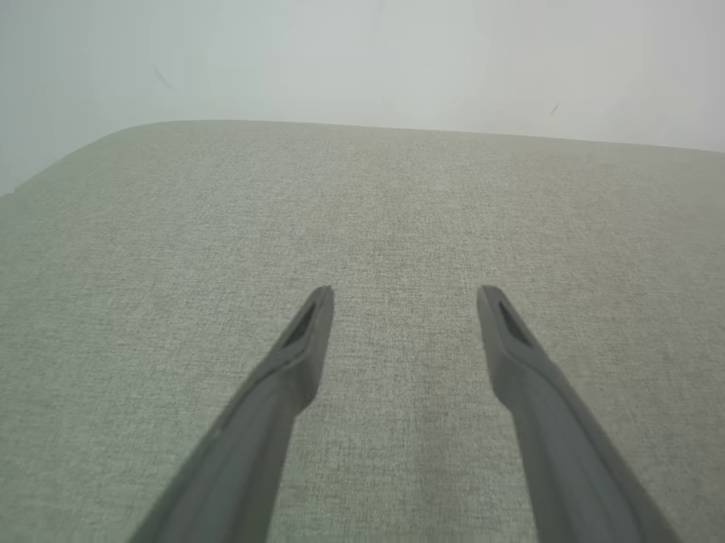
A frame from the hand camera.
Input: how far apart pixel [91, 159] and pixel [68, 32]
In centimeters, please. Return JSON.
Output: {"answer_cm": 33.6}
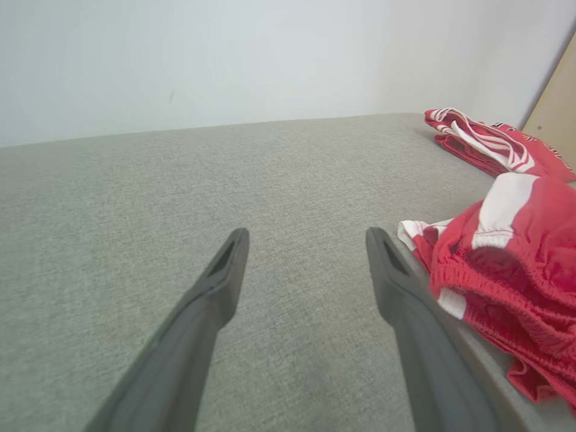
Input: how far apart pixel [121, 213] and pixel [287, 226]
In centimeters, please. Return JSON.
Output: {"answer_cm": 11.4}
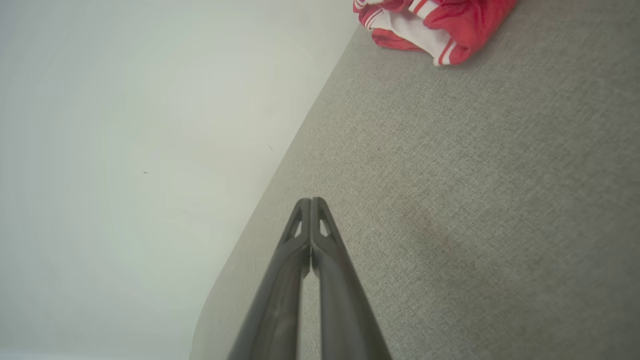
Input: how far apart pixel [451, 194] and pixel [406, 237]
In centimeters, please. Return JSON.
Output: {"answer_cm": 4.2}
